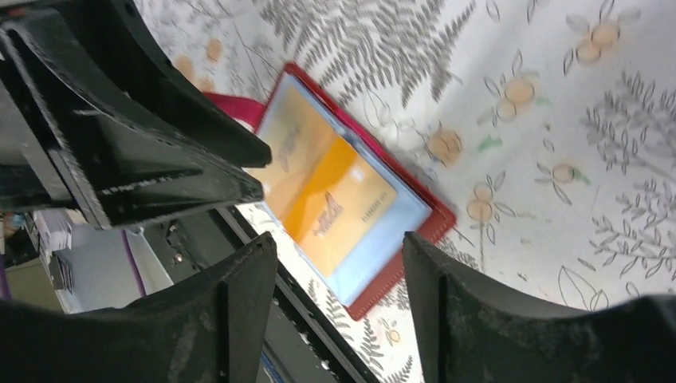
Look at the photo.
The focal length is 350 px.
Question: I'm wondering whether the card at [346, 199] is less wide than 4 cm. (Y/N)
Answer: N

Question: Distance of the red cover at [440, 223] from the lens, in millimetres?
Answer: 190 mm

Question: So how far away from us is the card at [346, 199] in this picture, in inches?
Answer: 8.6 in

